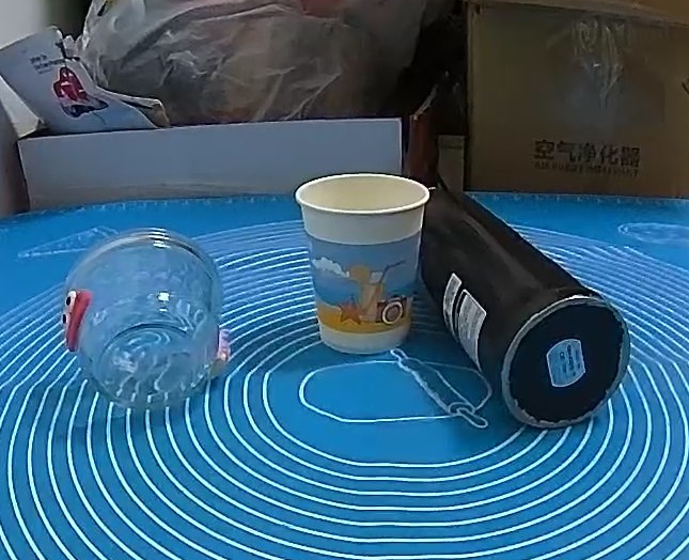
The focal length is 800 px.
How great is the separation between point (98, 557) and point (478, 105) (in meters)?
0.594

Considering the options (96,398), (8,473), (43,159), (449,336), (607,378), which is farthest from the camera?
(43,159)

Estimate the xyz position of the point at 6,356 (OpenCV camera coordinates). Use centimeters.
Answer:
(-20.0, 4.1, 44.4)

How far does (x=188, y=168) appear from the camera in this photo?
709 millimetres

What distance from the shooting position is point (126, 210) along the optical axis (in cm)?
69.6

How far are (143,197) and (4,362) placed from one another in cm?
30.9

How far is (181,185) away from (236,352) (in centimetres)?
31.4

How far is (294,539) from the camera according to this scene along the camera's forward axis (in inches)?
11.73

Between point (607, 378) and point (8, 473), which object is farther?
point (607, 378)

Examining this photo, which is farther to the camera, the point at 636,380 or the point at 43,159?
the point at 43,159

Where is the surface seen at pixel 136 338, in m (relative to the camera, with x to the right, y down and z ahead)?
(-0.096, 0.026, 0.359)

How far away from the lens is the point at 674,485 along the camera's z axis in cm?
32.4

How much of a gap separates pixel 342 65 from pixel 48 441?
49.0 centimetres

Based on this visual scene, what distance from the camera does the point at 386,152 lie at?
0.701 metres

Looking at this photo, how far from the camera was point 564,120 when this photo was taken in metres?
0.749

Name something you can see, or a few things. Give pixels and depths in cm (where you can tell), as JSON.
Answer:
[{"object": "clear glass cup", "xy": [149, 316]}, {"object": "black cylinder bottle", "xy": [520, 306], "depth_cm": 35.4}, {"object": "blue mat", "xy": [328, 549], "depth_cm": 29.3}]

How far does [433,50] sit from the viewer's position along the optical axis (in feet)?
2.766

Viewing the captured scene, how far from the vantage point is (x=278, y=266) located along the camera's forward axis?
55.8 cm
